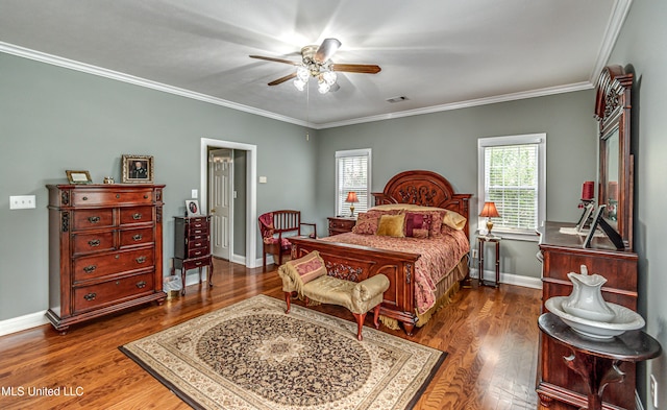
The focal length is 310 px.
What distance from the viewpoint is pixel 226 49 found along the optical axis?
3.05 m

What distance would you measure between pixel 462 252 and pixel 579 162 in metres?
1.89

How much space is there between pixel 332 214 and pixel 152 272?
141 inches

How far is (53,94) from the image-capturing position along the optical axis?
3283 millimetres

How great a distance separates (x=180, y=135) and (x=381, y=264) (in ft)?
10.9

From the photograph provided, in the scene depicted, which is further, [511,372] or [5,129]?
[5,129]

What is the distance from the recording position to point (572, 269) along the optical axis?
204cm

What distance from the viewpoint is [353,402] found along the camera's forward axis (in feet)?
6.70

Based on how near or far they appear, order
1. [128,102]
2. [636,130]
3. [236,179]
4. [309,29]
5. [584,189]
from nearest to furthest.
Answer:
1. [636,130]
2. [309,29]
3. [584,189]
4. [128,102]
5. [236,179]

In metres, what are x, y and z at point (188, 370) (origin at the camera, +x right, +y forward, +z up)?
(-1.11, 2.38, -1.27)

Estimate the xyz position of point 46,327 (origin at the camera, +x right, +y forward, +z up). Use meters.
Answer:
(-2.94, 3.19, -1.25)

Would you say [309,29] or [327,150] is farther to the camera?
[327,150]

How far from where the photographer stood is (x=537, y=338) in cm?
292

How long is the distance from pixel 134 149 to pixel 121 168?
0.30 metres

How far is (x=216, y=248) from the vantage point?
6297 millimetres

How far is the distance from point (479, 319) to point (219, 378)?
2.65 meters

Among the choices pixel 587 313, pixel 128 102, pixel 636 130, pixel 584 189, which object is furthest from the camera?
pixel 128 102

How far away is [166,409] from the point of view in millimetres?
1976

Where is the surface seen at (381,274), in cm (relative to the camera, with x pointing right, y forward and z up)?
(49, 312, -70)

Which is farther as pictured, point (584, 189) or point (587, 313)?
point (584, 189)

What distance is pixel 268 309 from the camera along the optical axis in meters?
3.60

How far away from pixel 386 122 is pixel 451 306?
11.1 ft

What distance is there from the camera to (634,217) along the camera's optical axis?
6.85 feet
